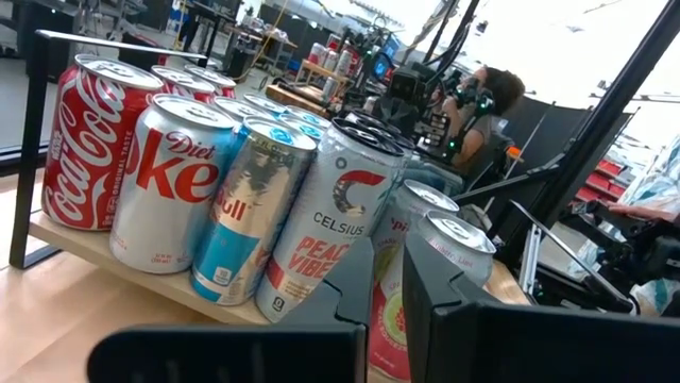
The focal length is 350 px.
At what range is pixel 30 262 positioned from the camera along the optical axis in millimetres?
272

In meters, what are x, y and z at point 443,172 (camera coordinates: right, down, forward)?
(0.609, -0.128, 2.063)

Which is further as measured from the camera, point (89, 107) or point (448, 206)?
point (448, 206)

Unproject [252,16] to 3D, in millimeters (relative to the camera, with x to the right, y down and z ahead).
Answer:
(-1306, -2586, 4977)

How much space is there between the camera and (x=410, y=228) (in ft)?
0.842

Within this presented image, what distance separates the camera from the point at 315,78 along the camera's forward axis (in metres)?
2.333

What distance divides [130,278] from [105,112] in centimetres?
11.9

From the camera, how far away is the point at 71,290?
0.267m

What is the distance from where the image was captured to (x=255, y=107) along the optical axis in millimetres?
327

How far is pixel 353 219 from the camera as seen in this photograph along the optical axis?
22.9 cm

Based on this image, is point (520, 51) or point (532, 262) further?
point (520, 51)

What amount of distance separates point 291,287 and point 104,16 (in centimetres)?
630.6

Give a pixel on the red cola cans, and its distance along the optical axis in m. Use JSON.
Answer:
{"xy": [91, 144], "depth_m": 0.234}

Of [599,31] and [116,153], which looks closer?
[116,153]

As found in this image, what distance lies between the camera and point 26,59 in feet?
9.506

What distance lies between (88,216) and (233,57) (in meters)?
5.763

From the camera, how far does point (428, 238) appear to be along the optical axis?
23.9 centimetres

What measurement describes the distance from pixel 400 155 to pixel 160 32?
6.293 metres
